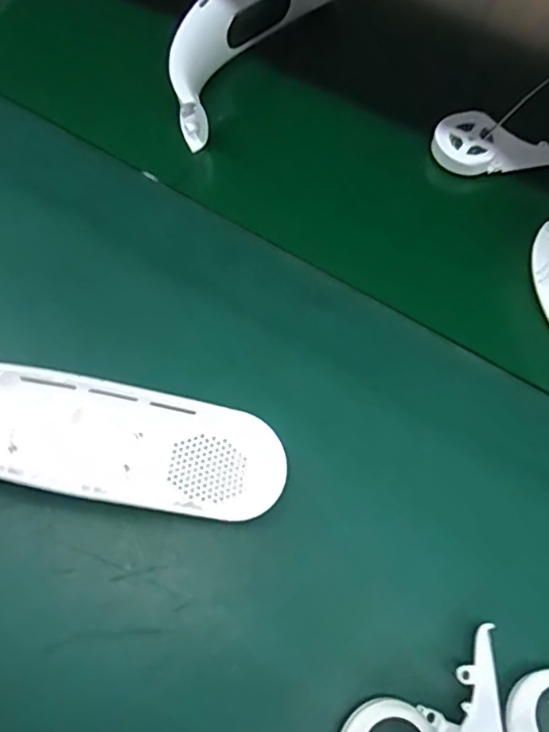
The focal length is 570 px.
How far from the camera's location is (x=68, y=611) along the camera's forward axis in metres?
0.26

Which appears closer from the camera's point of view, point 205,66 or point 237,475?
point 237,475

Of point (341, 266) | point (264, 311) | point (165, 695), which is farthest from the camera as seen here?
point (341, 266)

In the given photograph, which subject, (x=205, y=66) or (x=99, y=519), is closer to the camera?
(x=99, y=519)

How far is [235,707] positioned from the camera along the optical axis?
0.824ft

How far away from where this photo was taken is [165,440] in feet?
0.92

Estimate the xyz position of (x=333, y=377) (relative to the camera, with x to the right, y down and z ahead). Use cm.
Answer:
(3.2, 0.6, 30.3)

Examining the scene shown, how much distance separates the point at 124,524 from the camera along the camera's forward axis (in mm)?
278

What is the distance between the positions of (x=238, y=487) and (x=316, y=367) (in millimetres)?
76

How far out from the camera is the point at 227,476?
0.28 m

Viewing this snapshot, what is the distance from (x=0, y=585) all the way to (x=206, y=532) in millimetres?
98

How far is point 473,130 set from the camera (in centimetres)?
36.6

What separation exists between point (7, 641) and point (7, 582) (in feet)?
0.08

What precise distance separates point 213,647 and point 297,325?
0.17 meters

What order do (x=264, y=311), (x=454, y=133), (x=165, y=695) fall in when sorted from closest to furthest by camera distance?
(x=165, y=695), (x=264, y=311), (x=454, y=133)

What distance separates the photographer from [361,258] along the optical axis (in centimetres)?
41.0

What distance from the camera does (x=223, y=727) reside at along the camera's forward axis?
0.25 meters

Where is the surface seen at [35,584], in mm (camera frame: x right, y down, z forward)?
(-112, 102, 270)

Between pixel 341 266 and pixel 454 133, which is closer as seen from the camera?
pixel 454 133

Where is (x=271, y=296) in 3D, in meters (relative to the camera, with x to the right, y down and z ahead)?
(-0.002, -0.040, 0.323)

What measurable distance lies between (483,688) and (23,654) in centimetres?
20.2

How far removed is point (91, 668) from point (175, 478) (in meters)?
0.09

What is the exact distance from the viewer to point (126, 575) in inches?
10.62
